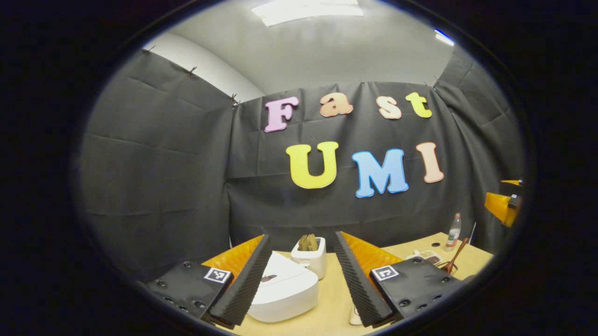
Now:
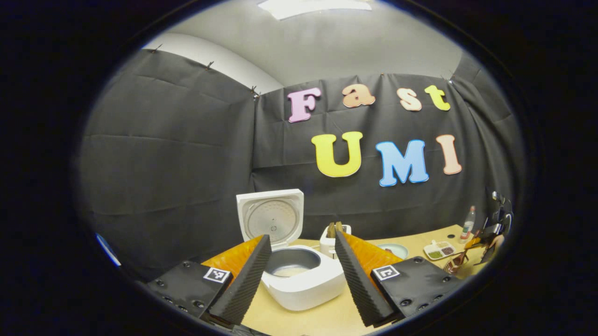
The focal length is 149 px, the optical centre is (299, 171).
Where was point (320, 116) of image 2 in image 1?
[296, 126]
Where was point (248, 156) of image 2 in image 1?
[223, 166]
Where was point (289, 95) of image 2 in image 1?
[267, 104]
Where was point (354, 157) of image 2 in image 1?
[330, 168]
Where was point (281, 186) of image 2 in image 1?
[255, 197]
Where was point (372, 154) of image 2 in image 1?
[348, 164]
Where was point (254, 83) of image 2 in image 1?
[235, 91]
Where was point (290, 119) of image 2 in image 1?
[266, 129]
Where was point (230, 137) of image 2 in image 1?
[206, 145]
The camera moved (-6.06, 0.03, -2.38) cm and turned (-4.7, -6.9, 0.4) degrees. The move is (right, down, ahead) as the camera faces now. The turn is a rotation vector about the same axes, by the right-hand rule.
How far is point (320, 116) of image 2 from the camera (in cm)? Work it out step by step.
Same point in image 1: (296, 126)
Lens distortion: too large to triangulate
Depth by eye ≈ 107.1 cm
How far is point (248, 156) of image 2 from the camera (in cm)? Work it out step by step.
Same point in image 1: (223, 166)
Lens distortion: too large to triangulate
Depth by eye ≈ 122.3 cm
